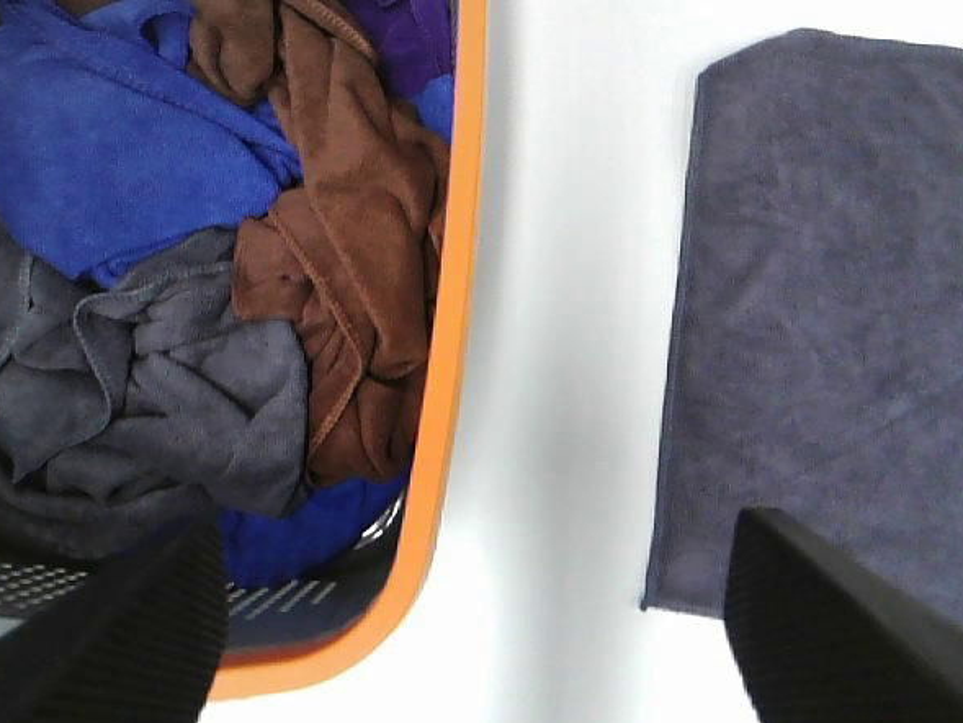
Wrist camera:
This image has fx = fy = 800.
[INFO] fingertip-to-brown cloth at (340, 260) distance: 0.266m
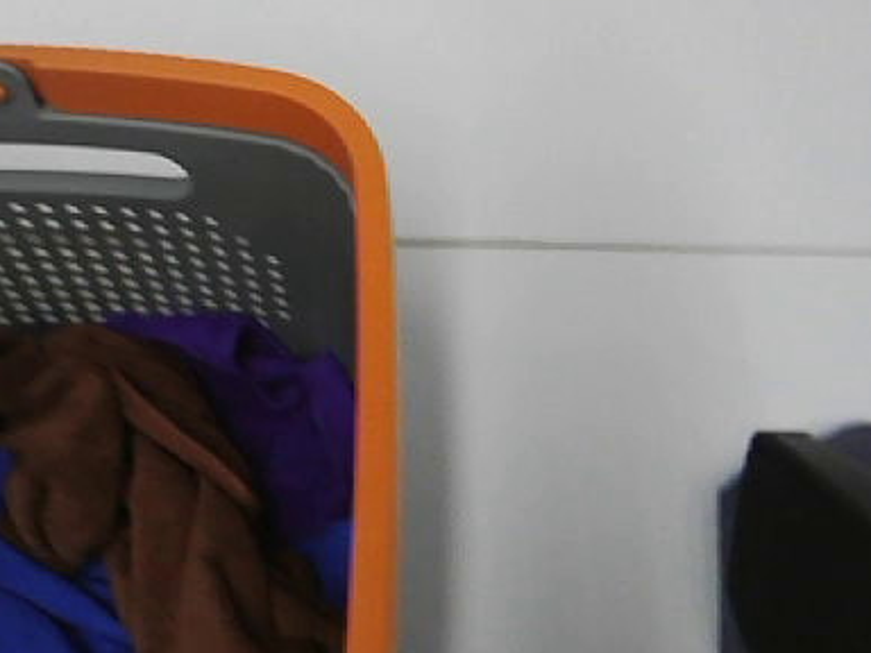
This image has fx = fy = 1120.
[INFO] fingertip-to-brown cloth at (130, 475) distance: 0.298m
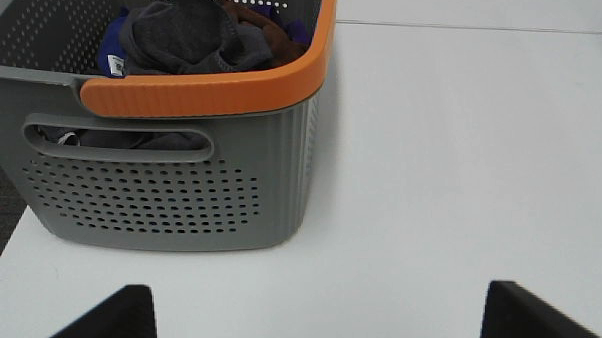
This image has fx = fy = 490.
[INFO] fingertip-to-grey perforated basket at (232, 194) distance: 0.257m
